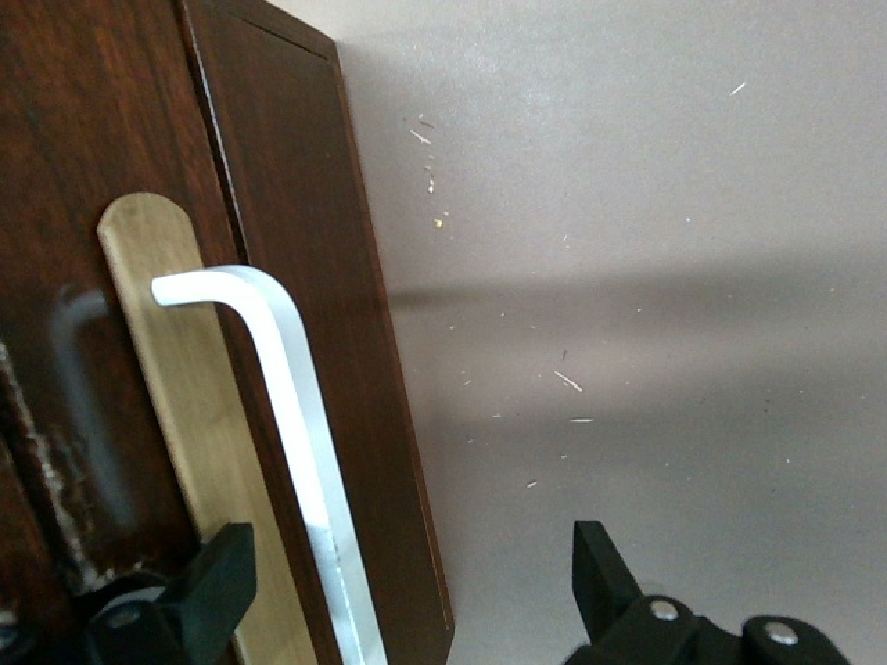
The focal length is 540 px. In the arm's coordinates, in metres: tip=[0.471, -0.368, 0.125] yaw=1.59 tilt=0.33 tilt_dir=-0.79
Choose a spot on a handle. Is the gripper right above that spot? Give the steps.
Handle: at (247, 290)
Going straight down, the gripper lands at: (488, 379)
Gap right in the image ≈ -0.031 m
Gap up in the image ≈ 0.083 m
Image right, in the arm's axes = (cos(yaw), sin(yaw)) = (cos(1.59), sin(1.59)) = (-0.019, 1.000)
Image up, in the arm's axes = (-sin(yaw), cos(yaw)) = (-1.000, -0.019)
Move = gap right · image right + gap up · image up = -0.031 · (-0.019, 1.000) + 0.083 · (-1.000, -0.019) = (-0.082, -0.033) m
Target = tip + move = (0.471, -0.368) + (-0.082, -0.033) = (0.389, -0.401) m
Distance to move = √((-0.082)² + (-0.033)²) = 0.088 m
Lined up (within 0.02 m)? 0.088 ≥ 0.02, so no
